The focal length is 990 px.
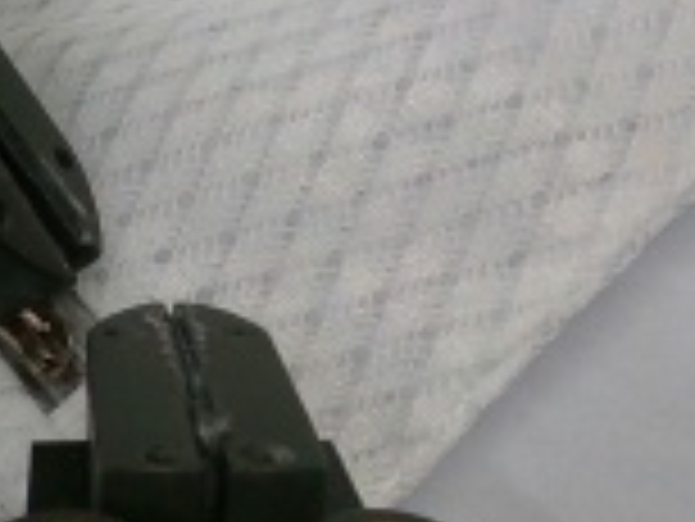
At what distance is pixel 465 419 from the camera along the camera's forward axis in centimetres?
11.5

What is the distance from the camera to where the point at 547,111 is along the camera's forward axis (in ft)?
0.45

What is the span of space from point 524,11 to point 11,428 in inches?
3.51

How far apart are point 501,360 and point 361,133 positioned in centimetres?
3.6

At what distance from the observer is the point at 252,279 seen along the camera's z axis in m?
0.12

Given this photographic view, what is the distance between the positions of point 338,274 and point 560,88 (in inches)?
1.55

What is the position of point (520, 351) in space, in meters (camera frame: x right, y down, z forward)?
(0.019, 0.011, 0.120)

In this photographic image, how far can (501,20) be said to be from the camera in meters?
0.15

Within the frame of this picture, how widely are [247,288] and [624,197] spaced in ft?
0.15

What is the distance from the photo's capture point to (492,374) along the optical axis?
118 mm

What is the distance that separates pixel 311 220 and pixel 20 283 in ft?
0.13

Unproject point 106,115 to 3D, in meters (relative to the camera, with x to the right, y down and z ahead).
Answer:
(-0.033, -0.020, 0.136)

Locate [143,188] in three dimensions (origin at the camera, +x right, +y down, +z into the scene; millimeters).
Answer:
(-27, -10, 129)

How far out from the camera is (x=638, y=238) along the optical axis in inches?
5.07

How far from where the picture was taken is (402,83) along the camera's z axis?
13.9cm

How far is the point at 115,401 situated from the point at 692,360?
71 millimetres

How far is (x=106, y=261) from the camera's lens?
0.12 m

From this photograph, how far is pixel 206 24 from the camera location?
0.480 ft
